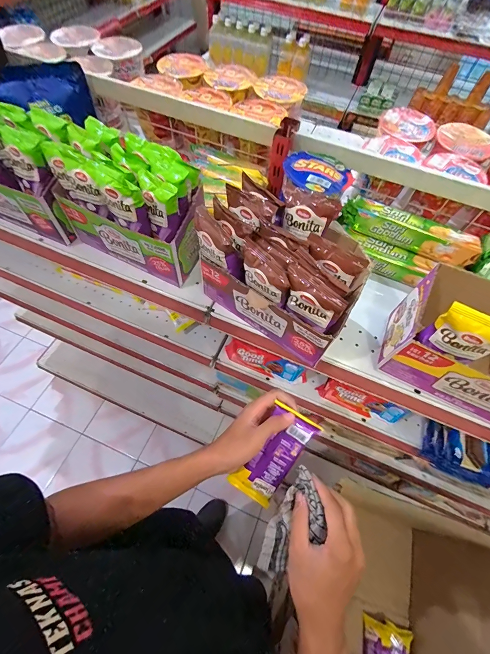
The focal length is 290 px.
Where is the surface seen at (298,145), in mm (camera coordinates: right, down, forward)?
(90, -304, 486)

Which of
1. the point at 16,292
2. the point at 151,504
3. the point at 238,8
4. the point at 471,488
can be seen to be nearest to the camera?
the point at 151,504

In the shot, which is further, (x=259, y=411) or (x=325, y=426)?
(x=325, y=426)

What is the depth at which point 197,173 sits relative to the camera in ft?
1.308

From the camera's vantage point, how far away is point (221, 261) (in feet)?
1.149

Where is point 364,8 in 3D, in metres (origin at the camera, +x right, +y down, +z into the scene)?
(0.493, -1.314, 1.199)

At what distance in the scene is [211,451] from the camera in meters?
0.383

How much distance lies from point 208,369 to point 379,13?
1.602m

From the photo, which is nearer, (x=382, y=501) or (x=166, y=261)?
(x=166, y=261)

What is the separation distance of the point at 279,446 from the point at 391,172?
46.9 cm

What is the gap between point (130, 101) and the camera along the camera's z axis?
25.74 inches

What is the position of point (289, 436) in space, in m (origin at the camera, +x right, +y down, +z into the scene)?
(0.060, 0.147, 0.391)

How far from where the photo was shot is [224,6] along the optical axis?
149.0cm

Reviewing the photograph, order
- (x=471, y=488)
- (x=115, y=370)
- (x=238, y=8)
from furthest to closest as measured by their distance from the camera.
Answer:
1. (x=238, y=8)
2. (x=115, y=370)
3. (x=471, y=488)

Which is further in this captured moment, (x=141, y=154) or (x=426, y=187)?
(x=426, y=187)

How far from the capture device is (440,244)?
45.7 centimetres

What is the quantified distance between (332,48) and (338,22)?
110 mm

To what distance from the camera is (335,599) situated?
296 mm

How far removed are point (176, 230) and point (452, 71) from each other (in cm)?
152.8

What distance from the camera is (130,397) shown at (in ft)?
4.190

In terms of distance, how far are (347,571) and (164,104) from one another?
0.967 metres

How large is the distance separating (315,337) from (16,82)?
63.8 centimetres

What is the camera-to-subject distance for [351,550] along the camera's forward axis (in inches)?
12.31
